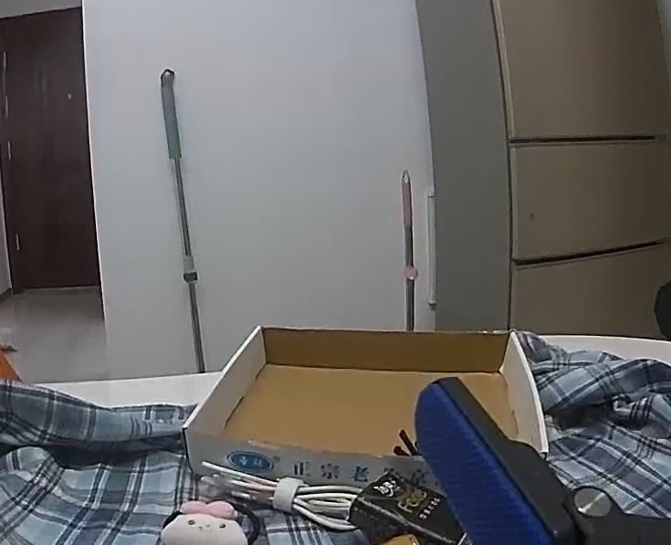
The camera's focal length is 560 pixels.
Q: Give me the range from the camera to the spot at [466, 21]. Answer in a sentence.
A: The spot at [466, 21] appears at a camera distance of 1.21 m.
Q: The spot at [444, 521] and the spot at [135, 383]: which one is nearer to the camera? Answer in a sentence.
A: Between the spot at [444, 521] and the spot at [135, 383], the one more in the foreground is the spot at [444, 521].
Q: How far from the camera would you say the spot at [152, 36] is? Tell me briefly.
A: The spot at [152, 36] sits 1.36 m from the camera.
Q: How far from the camera would you say the spot at [208, 54] is? Answer in a sentence.
A: From the lens, the spot at [208, 54] is about 1.40 m away.
Q: Compare the depth of the spot at [448, 66] and the spot at [77, 175]. Which is farther? Answer in a sentence.
A: When the spot at [448, 66] and the spot at [77, 175] are compared by camera distance, the farther is the spot at [77, 175].
Q: Any idea how far the spot at [466, 21] is from the spot at [448, 66]? Answer in a sentence.
A: A string stretched from the spot at [466, 21] to the spot at [448, 66] would measure 0.17 m.
